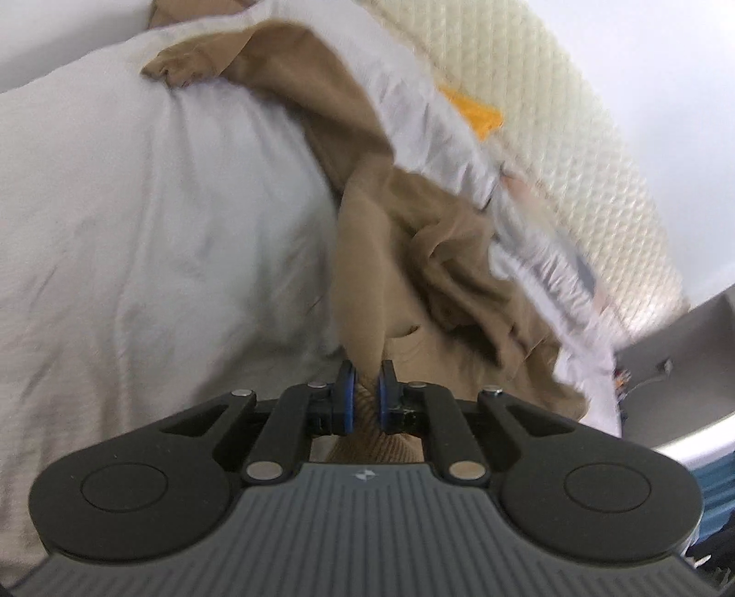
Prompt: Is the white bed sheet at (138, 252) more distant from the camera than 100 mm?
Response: yes

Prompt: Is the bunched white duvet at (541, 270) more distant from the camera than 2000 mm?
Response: no

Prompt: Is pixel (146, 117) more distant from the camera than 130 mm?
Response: yes

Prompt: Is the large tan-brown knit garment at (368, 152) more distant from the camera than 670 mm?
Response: no

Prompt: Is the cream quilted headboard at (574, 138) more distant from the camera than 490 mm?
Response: yes

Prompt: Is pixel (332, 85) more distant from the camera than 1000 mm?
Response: no

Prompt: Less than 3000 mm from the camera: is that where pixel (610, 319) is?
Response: yes

